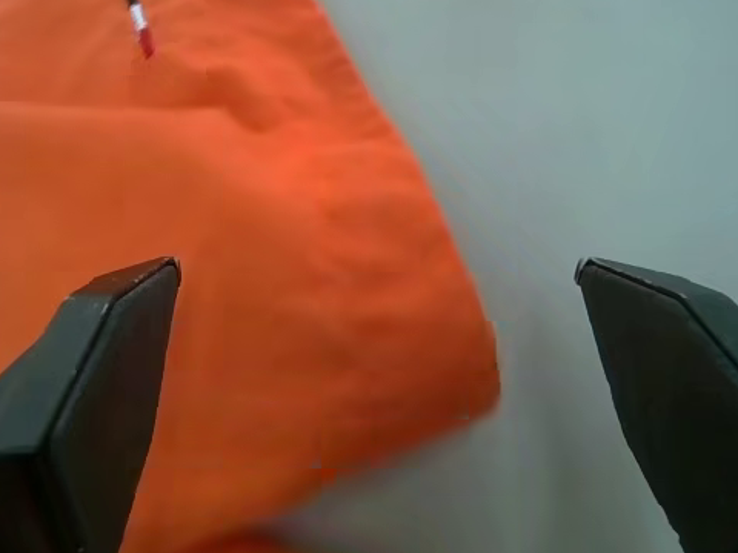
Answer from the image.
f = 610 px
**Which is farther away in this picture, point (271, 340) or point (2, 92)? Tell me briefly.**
Farther: point (2, 92)

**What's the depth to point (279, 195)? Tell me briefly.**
Approximately 12.9 cm.

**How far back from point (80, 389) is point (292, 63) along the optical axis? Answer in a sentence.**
Point (292, 63) is 9.5 cm farther back.

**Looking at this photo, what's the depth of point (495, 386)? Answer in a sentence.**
I'd say 11.5 cm.

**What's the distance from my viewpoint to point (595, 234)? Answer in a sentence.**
I'd estimate 13.7 cm.

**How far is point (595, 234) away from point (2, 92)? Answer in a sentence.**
That's roughly 17.3 cm.

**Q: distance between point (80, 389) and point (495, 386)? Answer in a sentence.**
I'd say 7.6 cm.

